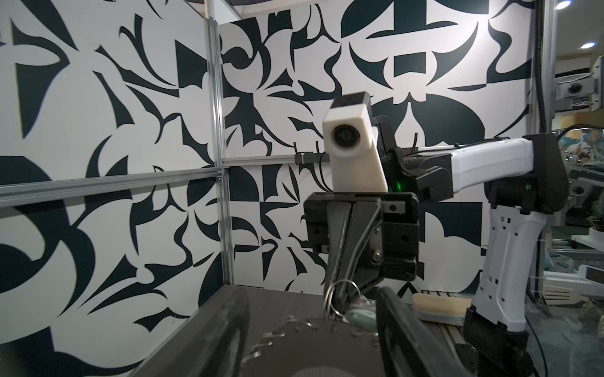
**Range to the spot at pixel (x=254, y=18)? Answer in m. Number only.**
0.758

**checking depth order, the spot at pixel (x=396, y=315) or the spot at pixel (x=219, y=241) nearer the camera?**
spot at pixel (x=396, y=315)

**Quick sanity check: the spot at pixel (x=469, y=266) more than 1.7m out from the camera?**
No

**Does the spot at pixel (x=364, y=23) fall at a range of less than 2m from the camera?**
Yes

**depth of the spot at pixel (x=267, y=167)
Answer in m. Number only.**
0.799

